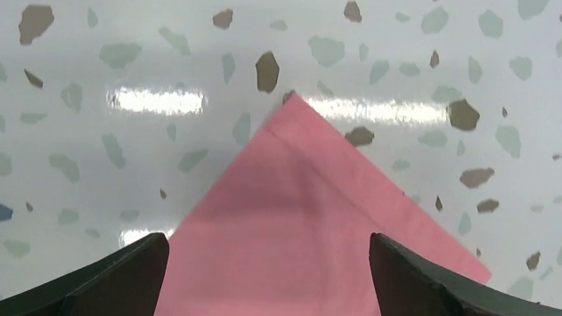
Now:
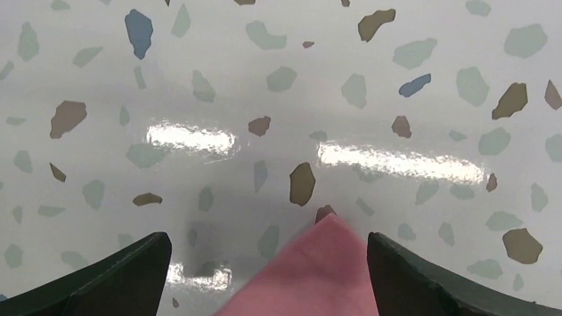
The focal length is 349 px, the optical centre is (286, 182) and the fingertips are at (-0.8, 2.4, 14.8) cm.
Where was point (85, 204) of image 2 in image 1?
[65, 108]
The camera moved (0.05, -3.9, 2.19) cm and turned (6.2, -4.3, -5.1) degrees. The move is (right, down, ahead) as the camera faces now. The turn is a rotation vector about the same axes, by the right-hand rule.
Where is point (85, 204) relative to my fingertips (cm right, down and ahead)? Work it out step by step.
Same point in image 1: (65, 108)
Lens distortion: small
Corrected for the turn = (65, 108) rotated by (-6.2, 4.3, 5.1) degrees = (109, 132)
Disparity in y = 132 - 204 = -72 px
Pixels from centre = 132 - 182 = -50 px
Depth = (focal length * move down - pixels from centre * move ahead) / disparity = (349 * (-3.9) - (-50) * 2.19) / (-72) = (-1361.1 - (-109.5)) / (-72) = -1251.6 / (-72) = 17.4 cm
Right of the camera ~ -10.2 cm
Down from the camera ~ 1.1 cm
Offset = (right, down, depth) - fingertips = (-10.2, 1.1, 17.4) - (-0.8, 2.4, 14.8) = (-9.4, -1.3, 2.6) cm
Would closing now pinch that exact spot? no
